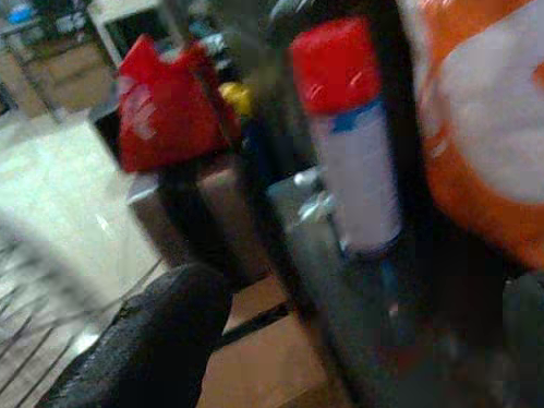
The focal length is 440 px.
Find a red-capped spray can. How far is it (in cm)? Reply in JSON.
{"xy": [350, 150], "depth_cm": 38.7}
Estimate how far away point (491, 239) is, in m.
0.39
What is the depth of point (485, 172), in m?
0.34
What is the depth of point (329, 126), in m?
0.38
